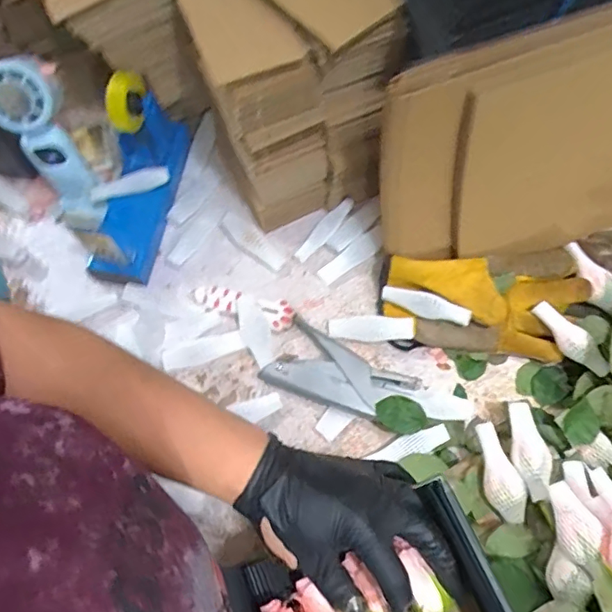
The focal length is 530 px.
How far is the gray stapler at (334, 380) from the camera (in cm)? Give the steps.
Edges: (293, 320), (419, 389)
Physical size ~ 14.6 cm
Size in pixels = sqrt((419 - 293)**2 + (389 - 320)**2) = 144 px
Distance = focal length * physical size / size in pixels = 530 * 14.6 / 144 = 53.7 cm
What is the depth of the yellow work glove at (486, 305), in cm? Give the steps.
Edges: (387, 268), (587, 300)
Physical size ~ 21.1 cm
Size in pixels = sqrt((587 - 387)**2 + (300 - 268)**2) = 203 px
Distance = focal length * physical size / size in pixels = 530 * 21.1 / 203 = 55.1 cm
